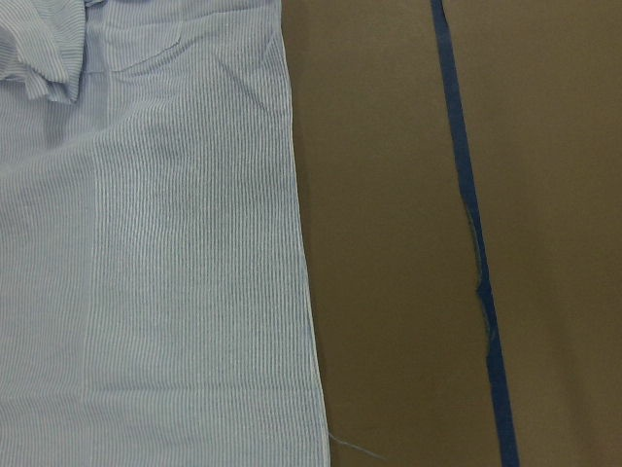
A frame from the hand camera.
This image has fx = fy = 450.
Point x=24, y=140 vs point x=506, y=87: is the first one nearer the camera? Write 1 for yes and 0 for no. 0
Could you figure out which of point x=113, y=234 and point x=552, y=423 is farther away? The farther one is point x=113, y=234.
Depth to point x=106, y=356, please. Depth: 30.7 centimeters.
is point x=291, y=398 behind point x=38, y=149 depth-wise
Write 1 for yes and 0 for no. 0
